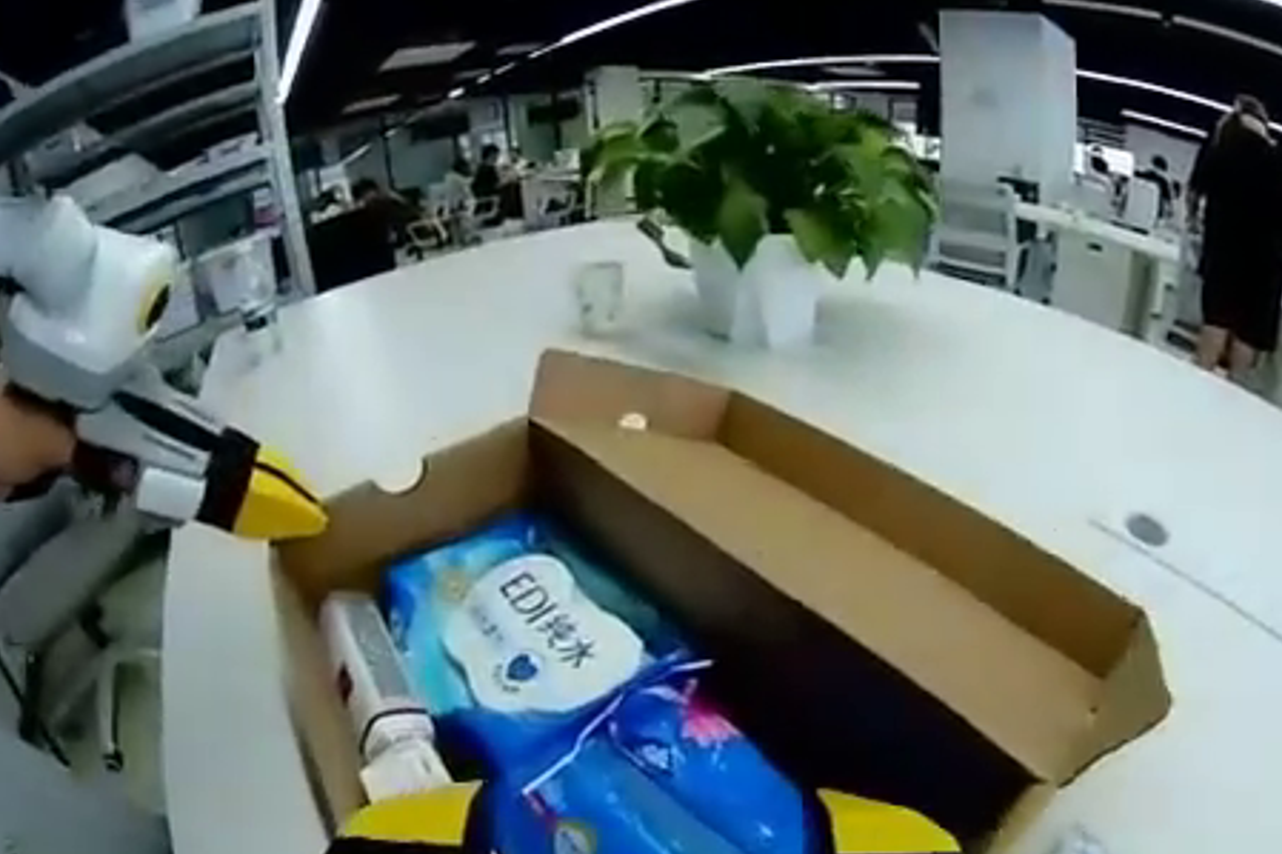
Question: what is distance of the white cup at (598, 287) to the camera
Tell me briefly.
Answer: About 68.9 cm from the camera.

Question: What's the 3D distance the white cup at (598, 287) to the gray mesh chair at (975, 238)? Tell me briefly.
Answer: About 278.6 cm apart.

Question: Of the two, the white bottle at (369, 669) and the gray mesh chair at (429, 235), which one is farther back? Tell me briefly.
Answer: I think the gray mesh chair.

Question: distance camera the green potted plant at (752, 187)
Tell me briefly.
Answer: Maybe 50.1 cm.

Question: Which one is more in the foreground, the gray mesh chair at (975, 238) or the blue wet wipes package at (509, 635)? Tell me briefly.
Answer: the blue wet wipes package

